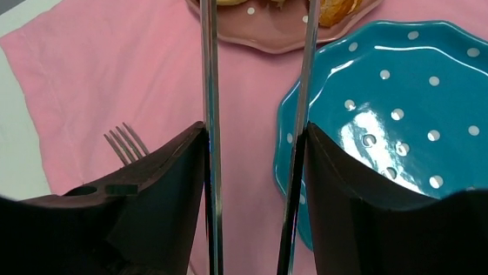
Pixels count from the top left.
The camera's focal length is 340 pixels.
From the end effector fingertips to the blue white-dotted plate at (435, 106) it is 0.17 m.
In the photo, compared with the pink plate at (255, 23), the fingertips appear lower.
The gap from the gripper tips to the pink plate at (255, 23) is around 0.17 m.
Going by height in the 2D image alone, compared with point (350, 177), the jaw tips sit higher.
